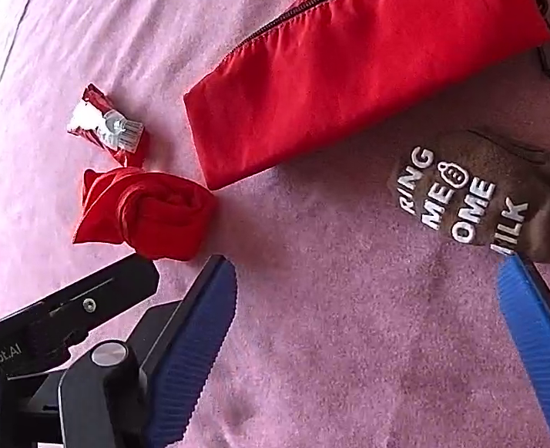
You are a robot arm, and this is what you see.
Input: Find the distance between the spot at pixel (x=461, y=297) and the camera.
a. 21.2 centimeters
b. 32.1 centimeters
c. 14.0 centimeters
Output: a. 21.2 centimeters
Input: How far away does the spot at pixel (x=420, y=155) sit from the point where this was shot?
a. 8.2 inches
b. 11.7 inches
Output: a. 8.2 inches
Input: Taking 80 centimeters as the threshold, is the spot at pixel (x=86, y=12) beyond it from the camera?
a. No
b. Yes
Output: a. No
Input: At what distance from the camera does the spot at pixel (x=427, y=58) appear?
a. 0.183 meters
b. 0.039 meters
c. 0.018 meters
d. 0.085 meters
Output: a. 0.183 meters
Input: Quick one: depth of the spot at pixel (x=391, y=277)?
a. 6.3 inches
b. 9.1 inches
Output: b. 9.1 inches
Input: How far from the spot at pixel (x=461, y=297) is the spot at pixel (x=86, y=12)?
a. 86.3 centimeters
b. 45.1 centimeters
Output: b. 45.1 centimeters
